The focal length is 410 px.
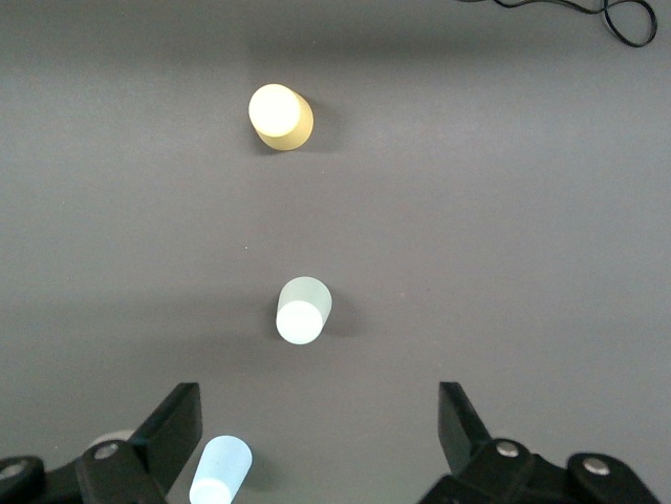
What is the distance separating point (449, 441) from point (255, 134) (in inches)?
18.92

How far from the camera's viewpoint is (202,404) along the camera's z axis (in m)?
0.61

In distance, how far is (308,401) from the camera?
606 mm

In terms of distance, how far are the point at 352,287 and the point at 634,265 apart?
39.9 cm

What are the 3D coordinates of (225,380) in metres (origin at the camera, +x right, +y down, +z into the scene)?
(-0.167, 0.188, 0.600)

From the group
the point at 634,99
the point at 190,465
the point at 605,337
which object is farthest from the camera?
the point at 190,465

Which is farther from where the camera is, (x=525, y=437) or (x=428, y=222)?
(x=525, y=437)

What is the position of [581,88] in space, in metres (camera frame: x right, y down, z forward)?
(0.317, -0.215, 0.525)

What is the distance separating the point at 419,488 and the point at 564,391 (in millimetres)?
269

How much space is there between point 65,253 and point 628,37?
0.81 meters

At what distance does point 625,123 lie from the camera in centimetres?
53.2

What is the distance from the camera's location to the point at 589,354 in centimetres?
59.1

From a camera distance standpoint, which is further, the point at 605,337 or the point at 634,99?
the point at 605,337

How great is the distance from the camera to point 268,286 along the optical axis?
1.882 ft

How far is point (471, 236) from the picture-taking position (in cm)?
56.0

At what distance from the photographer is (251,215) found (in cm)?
55.6

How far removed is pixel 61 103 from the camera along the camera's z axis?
1.738ft

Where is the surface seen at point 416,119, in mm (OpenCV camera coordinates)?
(103, -177, 533)

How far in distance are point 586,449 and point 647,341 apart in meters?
0.19

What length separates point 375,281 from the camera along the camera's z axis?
1.878ft

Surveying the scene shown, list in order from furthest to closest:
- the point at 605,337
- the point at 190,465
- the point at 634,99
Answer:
the point at 190,465, the point at 605,337, the point at 634,99

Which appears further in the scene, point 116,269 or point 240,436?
point 240,436

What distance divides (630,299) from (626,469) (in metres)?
0.59
